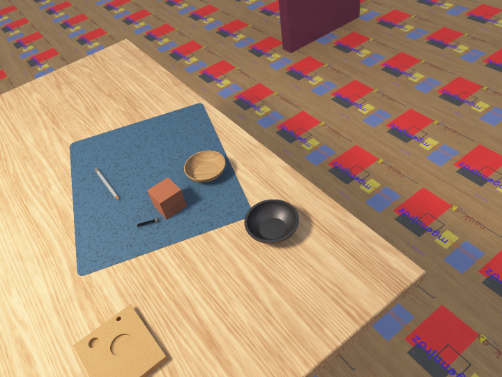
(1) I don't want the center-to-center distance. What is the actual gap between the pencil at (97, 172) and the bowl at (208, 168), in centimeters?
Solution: 13.9 cm.
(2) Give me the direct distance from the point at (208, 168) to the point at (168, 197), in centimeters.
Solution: 12.6 cm.
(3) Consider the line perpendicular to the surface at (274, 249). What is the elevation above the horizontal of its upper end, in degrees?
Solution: 90 degrees.
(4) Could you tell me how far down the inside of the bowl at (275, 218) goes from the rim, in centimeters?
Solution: 2.3 cm.
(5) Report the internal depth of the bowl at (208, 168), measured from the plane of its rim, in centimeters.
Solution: 2.0 cm.
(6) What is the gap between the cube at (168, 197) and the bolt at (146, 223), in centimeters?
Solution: 1.1 cm.
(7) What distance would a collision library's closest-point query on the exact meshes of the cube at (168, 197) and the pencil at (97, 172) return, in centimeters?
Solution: 7.6 cm.
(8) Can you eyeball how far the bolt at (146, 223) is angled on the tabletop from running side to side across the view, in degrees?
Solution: 14 degrees.
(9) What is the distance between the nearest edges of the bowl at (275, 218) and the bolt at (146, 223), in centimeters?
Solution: 16.7 cm.
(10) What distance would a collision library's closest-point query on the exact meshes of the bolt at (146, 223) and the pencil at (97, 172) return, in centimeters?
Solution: 8.2 cm.
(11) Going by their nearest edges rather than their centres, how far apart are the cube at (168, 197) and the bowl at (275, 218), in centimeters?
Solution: 12.8 cm.
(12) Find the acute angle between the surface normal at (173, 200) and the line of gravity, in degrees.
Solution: 89 degrees.
